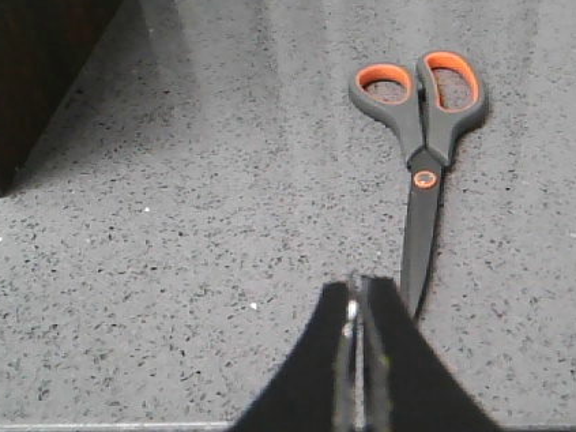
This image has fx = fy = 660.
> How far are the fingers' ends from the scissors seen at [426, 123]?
Around 253 millimeters to the scissors seen at [426, 123].
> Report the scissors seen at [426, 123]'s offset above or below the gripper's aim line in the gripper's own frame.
Shift 45 millimeters down.
